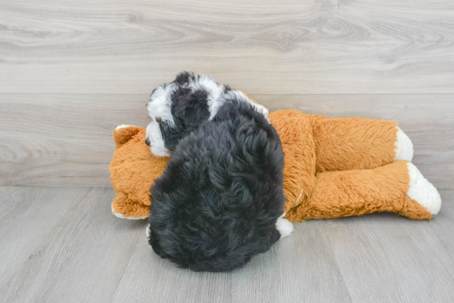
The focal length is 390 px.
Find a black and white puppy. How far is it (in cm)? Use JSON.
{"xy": [213, 176], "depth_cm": 45.8}
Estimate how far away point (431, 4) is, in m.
0.59
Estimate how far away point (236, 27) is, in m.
0.61
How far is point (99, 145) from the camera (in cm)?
68.3
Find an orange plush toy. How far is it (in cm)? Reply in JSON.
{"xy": [311, 170], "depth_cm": 57.3}
